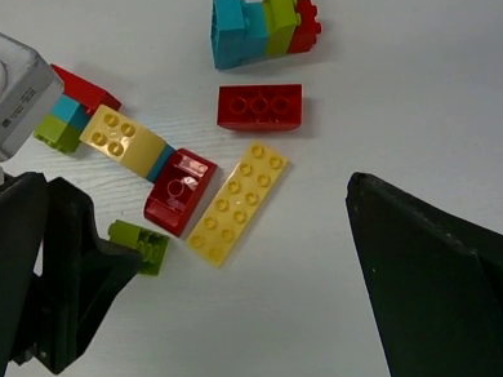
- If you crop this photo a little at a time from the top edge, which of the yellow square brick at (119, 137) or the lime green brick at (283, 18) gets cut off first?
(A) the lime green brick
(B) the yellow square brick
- A
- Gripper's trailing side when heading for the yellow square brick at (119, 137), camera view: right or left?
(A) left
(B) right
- B
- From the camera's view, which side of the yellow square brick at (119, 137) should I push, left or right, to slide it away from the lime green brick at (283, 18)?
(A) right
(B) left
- A
